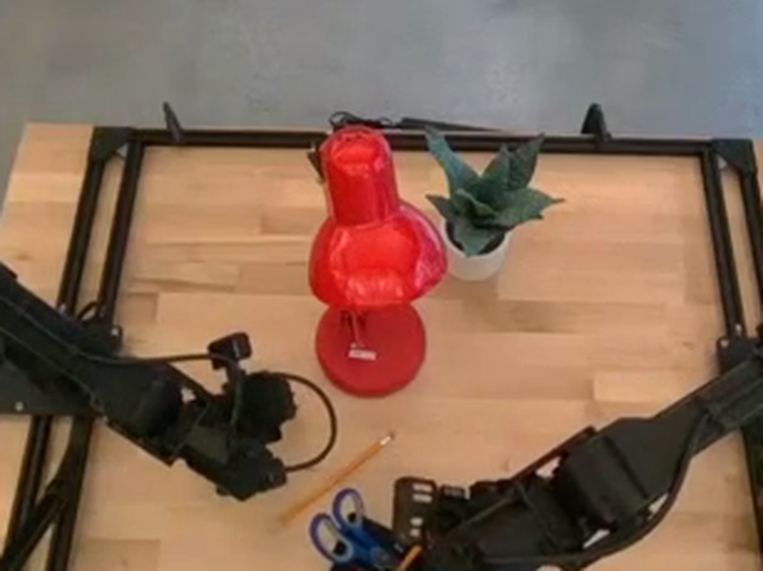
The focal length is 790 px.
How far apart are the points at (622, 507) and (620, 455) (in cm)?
3.7
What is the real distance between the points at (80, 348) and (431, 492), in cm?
34.4
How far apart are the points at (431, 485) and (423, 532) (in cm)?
4.0
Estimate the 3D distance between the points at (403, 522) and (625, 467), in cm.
19.9
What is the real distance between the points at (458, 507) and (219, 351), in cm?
35.4
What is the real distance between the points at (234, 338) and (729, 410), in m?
0.538
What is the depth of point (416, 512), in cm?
67.0
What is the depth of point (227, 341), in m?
0.907
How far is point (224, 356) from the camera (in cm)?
91.0
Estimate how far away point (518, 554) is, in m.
0.574
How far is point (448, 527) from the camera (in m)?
0.703
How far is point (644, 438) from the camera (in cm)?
57.9
